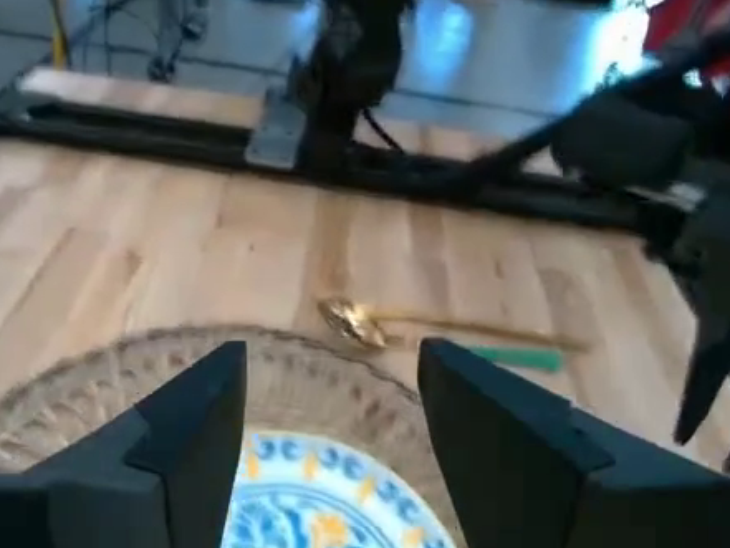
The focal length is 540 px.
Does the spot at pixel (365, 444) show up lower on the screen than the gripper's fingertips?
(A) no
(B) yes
B

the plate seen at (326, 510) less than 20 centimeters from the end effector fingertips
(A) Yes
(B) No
B

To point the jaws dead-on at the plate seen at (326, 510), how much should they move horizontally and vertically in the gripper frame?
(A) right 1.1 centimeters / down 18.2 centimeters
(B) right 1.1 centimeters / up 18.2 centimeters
A

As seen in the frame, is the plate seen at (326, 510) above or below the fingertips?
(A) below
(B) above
A

